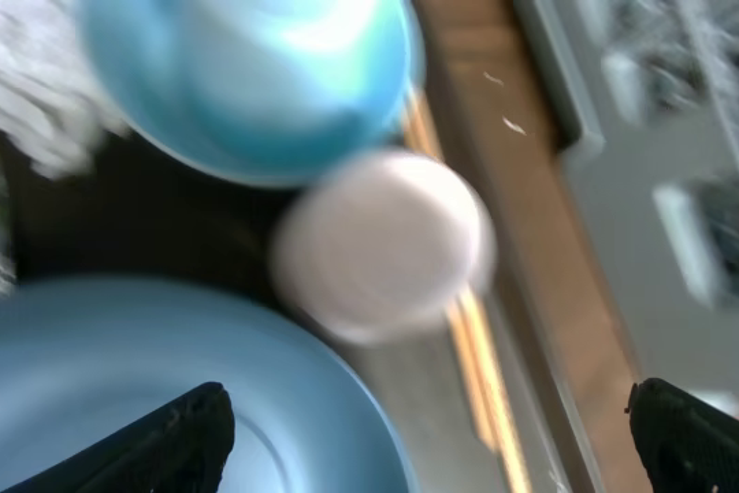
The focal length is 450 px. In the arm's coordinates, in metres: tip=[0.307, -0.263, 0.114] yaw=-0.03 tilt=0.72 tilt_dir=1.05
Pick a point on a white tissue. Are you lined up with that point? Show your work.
White tissue: at (52, 110)
Where the gripper would land if it went straight down: (351, 371)
Gap right in the picture ≈ -0.111 m
Gap up in the picture ≈ 0.096 m
Picture right, in the arm's axes = (cos(yaw), sin(yaw)) = (cos(-0.03), sin(-0.03)) = (1.000, -0.030)
Picture up, in the arm's axes = (-sin(yaw), cos(yaw)) = (0.030, 1.000)
Move = gap right · picture right + gap up · picture up = -0.111 · (1.000, -0.030) + 0.096 · (0.030, 1.000) = (-0.108, 0.099) m
Target = tip + move = (0.307, -0.263) + (-0.108, 0.099) = (0.199, -0.164) m
Length of the move = √((-0.108)² + 0.099²) = 0.147 m
Lined up (within 0.02 m)? 0.147 ≥ 0.02, so no
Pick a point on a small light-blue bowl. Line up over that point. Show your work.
Small light-blue bowl: at (266, 156)
Where the gripper would land if it went straight down: (351, 371)
Gap right in the picture ≈ -0.033 m
Gap up in the picture ≈ 0.079 m
Picture right, in the arm's axes = (cos(yaw), sin(yaw)) = (cos(-0.03), sin(-0.03)) = (1.000, -0.030)
Picture up, in the arm's axes = (-sin(yaw), cos(yaw)) = (0.030, 1.000)
Move = gap right · picture right + gap up · picture up = -0.033 · (1.000, -0.030) + 0.079 · (0.030, 1.000) = (-0.031, 0.080) m
Target = tip + move = (0.307, -0.263) + (-0.031, 0.080) = (0.276, -0.183) m
Length of the move = √((-0.031)² + 0.080²) = 0.086 m
Lined up before moving (within 0.02 m)? 0.086 ≥ 0.02, so no
